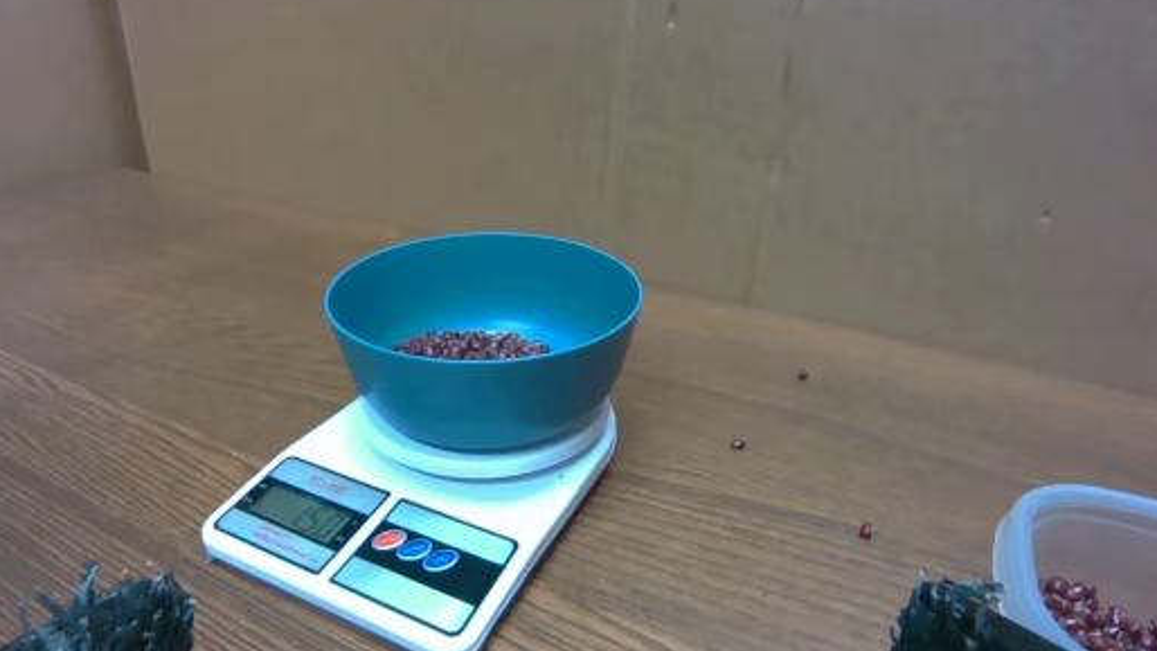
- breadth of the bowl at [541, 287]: 138 millimeters.
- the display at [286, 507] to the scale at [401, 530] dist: 63 millimeters.
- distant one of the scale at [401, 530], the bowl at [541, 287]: The bowl.
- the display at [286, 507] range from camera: 363 millimeters.
